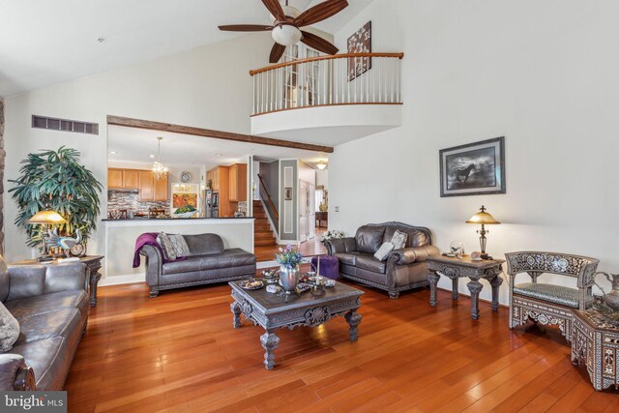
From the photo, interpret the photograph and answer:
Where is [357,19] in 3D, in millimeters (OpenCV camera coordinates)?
(1079, -4205, 6383)

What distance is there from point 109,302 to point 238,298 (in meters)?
2.21

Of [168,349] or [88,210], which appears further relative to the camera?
[88,210]

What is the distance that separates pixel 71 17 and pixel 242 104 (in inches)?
117

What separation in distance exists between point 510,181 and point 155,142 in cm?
639

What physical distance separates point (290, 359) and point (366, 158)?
4.47m

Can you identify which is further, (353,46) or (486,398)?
(353,46)

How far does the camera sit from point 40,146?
4.11 meters

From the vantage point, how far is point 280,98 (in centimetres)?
607

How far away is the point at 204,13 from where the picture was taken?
4090mm

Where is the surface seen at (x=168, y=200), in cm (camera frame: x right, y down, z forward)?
(-480, -20, 967)

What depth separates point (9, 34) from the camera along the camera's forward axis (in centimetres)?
280

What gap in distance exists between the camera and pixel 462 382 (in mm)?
2064

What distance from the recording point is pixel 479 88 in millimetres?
3941

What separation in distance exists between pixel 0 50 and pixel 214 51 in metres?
3.16

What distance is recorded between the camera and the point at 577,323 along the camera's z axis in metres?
2.27

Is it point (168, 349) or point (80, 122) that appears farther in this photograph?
point (80, 122)

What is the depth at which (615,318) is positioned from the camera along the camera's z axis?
206 cm

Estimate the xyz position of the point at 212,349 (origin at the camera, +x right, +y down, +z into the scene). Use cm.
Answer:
(-87, 127, 252)

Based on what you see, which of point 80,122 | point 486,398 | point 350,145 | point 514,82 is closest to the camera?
point 486,398

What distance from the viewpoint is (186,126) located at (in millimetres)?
5172

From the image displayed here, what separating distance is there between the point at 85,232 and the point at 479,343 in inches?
205

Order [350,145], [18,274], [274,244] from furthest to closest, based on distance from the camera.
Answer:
[274,244]
[350,145]
[18,274]
